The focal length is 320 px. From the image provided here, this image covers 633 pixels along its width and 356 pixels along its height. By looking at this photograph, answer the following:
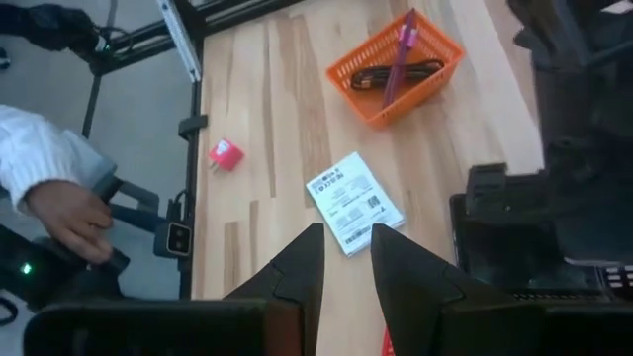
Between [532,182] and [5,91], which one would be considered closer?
[532,182]

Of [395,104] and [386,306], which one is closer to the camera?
[386,306]

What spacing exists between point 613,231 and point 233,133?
490 millimetres

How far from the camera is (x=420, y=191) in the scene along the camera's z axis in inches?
16.32

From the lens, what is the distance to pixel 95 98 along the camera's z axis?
2.046 meters

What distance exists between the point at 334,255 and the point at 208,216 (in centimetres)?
21.6

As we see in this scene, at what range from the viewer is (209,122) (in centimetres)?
57.2

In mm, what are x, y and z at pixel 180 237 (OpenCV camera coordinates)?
(-202, 86, 470)

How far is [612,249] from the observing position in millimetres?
197

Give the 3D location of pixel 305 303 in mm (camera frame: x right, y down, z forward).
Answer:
(-2, 24, 61)

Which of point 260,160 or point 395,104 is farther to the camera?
point 260,160

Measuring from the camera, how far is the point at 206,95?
59.8 centimetres

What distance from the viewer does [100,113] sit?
1970 mm

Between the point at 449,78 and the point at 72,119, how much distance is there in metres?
2.391

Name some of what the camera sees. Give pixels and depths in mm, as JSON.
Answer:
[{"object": "purple pen", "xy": [401, 49], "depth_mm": 439}]

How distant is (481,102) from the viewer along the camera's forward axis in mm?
429

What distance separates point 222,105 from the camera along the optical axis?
57.6 centimetres

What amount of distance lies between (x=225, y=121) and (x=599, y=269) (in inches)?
21.30
